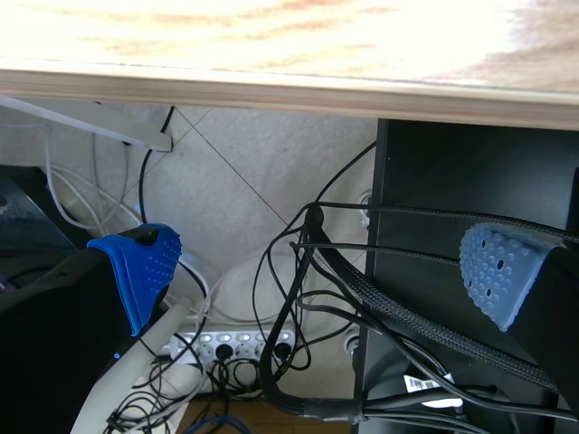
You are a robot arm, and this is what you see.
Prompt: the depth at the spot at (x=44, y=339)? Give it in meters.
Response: 0.066 m

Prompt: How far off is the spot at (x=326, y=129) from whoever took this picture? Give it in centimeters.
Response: 74.0 cm

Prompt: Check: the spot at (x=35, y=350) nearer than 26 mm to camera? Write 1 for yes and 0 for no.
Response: 0

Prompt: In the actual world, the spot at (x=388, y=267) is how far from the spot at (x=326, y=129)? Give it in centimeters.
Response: 51.0 cm

